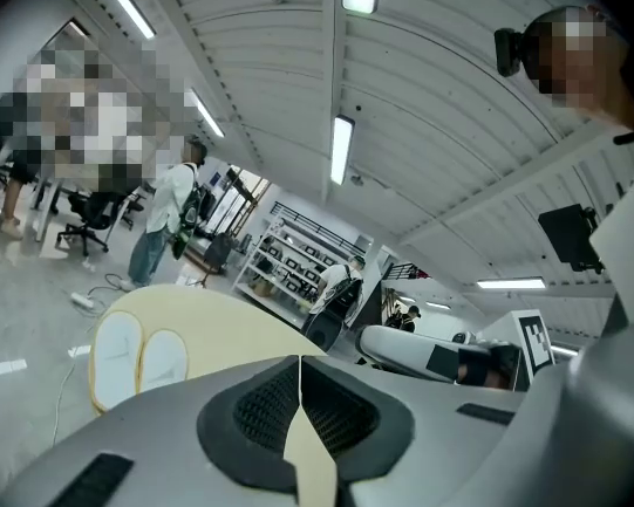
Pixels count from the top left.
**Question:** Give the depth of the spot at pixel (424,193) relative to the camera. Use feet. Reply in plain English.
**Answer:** Seen from the camera, the spot at pixel (424,193) lies at a depth of 7.8 feet.

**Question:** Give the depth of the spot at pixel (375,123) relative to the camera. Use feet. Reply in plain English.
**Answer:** Seen from the camera, the spot at pixel (375,123) lies at a depth of 5.9 feet.

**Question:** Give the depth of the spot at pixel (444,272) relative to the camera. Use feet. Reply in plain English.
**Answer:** Seen from the camera, the spot at pixel (444,272) lies at a depth of 13.1 feet.

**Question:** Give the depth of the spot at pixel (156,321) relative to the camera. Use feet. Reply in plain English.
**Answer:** Seen from the camera, the spot at pixel (156,321) lies at a depth of 1.2 feet.

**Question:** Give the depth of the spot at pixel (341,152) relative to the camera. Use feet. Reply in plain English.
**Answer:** Seen from the camera, the spot at pixel (341,152) lies at a depth of 6.8 feet.

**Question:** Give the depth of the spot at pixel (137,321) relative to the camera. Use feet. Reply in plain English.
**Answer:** Seen from the camera, the spot at pixel (137,321) lies at a depth of 1.0 feet.

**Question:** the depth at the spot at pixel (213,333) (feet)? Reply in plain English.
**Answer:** The range from the camera to the spot at pixel (213,333) is 1.7 feet.

